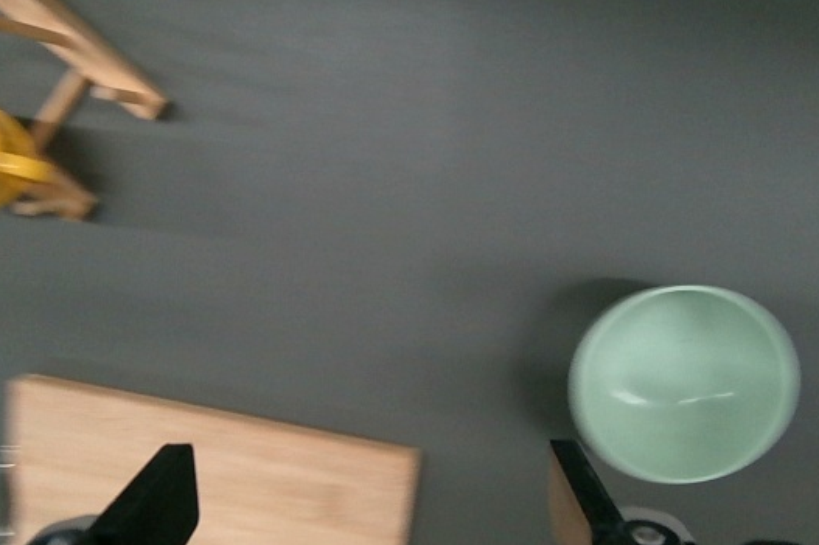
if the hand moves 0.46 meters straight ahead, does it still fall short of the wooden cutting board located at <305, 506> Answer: Nope.
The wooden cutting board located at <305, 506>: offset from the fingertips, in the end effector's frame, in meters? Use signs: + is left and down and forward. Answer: (0.074, 0.164, 0.294)
